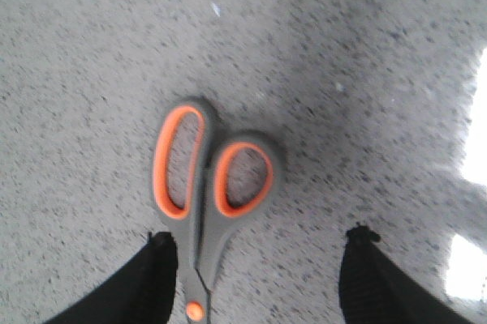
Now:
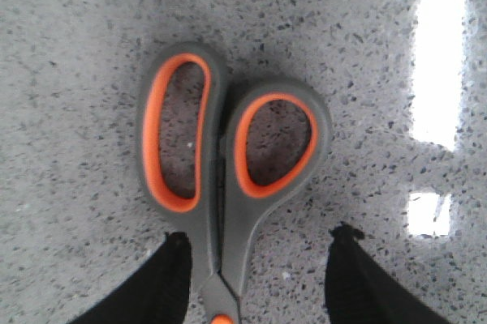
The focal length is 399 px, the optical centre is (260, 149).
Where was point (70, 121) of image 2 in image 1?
[110, 140]
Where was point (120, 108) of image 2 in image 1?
[144, 136]
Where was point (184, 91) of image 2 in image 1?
[189, 131]
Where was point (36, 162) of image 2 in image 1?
[84, 166]
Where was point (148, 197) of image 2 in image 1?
[155, 204]
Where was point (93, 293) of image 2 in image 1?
[109, 270]
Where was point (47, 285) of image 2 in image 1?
[78, 258]
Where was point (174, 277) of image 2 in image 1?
on the gripper
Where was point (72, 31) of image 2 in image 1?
[119, 78]
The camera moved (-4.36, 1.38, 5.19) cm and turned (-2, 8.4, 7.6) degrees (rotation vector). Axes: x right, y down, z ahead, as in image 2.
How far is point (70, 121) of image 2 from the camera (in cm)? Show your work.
Match in image 1: (110, 140)
Lens distortion: small
Without the rotation = (110, 140) rotated by (2, -8.4, -7.6) degrees = (38, 150)
Parallax in x = 38 - 70 = -32 px
Pixels from centre = 38 - 260 = -222 px
Depth = (focal length * move right - pixels from centre * move ahead) / parallax = (399 * (-4.36) - (-222) * 5.19) / (-32) = (-1739.64 - (-1152.18)) / (-32) = -587.46 / (-32) = 18.4 cm
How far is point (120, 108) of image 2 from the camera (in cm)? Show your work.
Match in image 1: (144, 136)
Lens distortion: small
Without the rotation = (144, 136) rotated by (2, -8.4, -7.6) degrees = (76, 141)
Parallax in x = 76 - 120 = -44 px
Pixels from centre = 76 - 260 = -184 px
Depth = (focal length * move right - pixels from centre * move ahead) / parallax = (399 * (-4.36) - (-184) * 5.19) / (-44) = (-1739.64 - (-954.96)) / (-44) = -784.68 / (-44) = 17.8 cm
